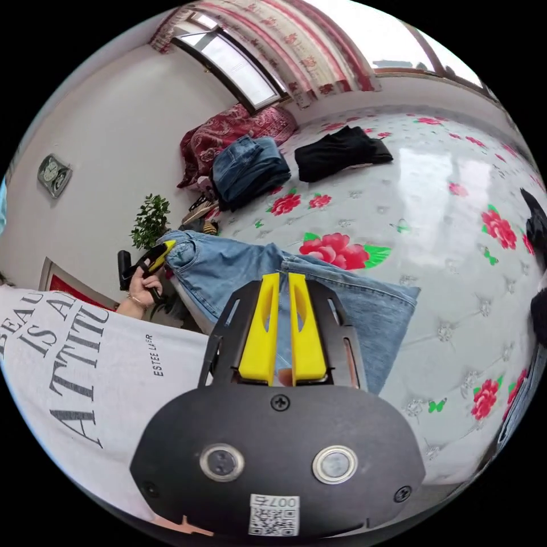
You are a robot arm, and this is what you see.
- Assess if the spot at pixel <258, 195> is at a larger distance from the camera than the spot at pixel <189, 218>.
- No.
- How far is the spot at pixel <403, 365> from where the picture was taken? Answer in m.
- About 0.17 m.
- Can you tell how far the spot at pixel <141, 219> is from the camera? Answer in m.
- I'd estimate 0.84 m.
